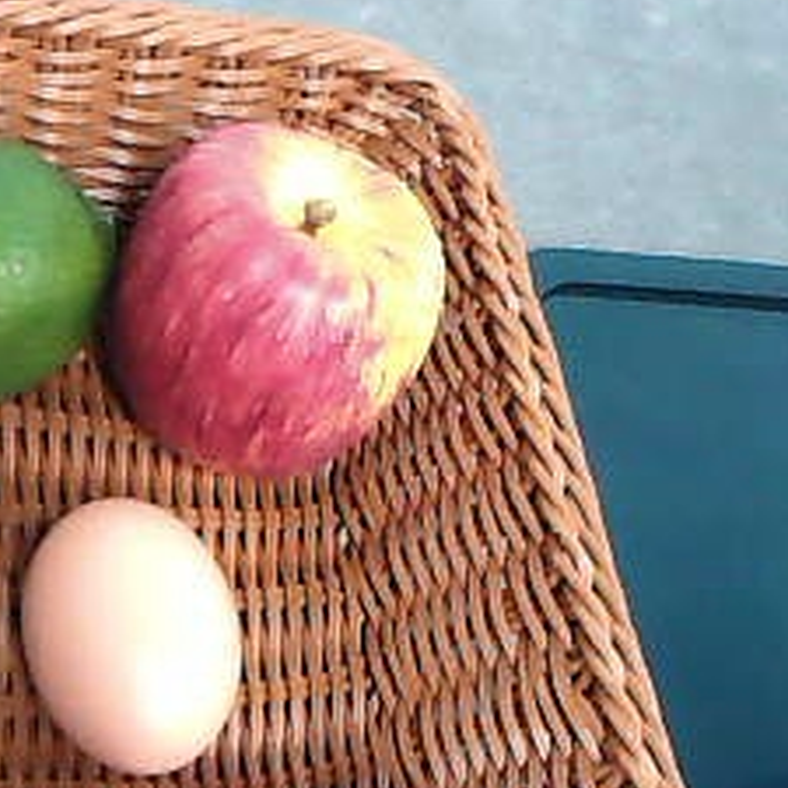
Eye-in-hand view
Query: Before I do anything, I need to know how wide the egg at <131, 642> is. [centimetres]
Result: 4.4 centimeters.
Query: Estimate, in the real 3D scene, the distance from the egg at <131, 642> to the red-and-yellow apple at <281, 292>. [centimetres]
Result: 7.8 centimeters.
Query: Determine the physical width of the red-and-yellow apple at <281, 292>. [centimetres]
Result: 6.8 centimeters.
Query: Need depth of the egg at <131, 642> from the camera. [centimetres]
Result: 31.1 centimeters.
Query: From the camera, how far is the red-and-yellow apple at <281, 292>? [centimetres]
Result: 32.4 centimeters.
